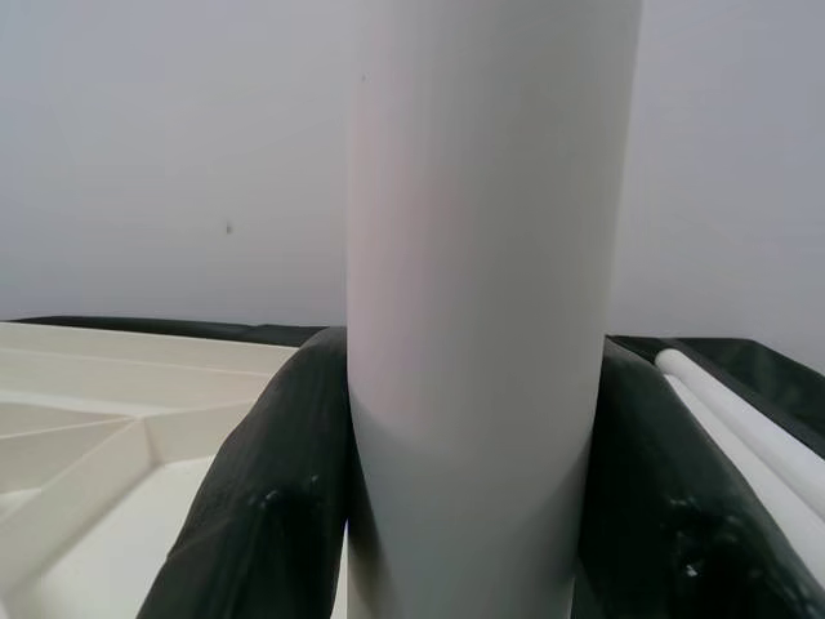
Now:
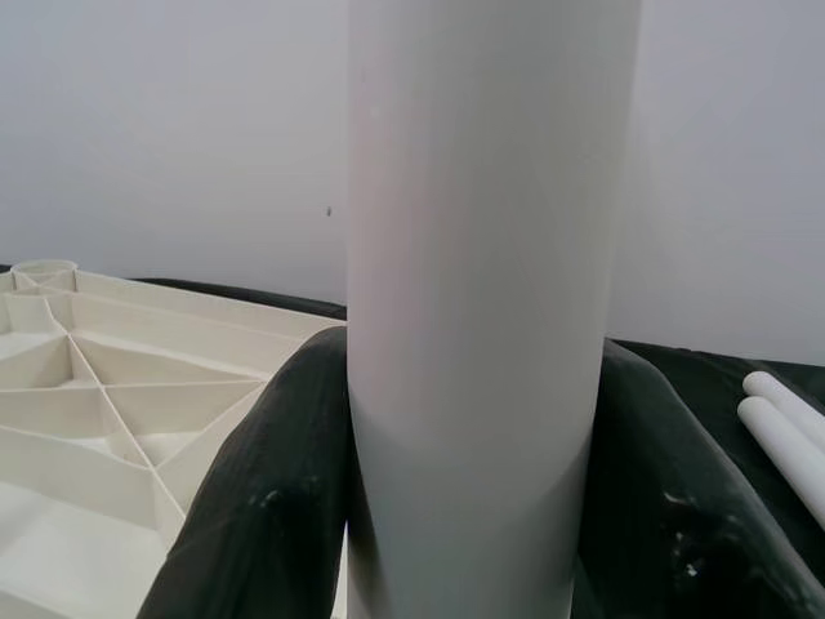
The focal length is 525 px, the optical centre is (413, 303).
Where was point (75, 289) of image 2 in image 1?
out of view
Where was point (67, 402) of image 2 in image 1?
out of view
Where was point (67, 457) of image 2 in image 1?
out of view
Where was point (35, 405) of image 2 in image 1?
out of view
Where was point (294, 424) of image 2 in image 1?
on the gripper
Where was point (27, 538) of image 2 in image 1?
out of view
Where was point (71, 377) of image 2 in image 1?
out of view
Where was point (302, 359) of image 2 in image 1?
on the gripper
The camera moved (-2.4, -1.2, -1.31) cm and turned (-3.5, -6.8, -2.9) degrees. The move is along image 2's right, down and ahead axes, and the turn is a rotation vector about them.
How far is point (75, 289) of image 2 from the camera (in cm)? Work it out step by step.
Same point in image 1: out of view, so can't triangulate
Depth: about 48.1 cm
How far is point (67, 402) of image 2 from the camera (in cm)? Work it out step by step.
Same point in image 1: out of view, so can't triangulate
Depth: about 29.0 cm
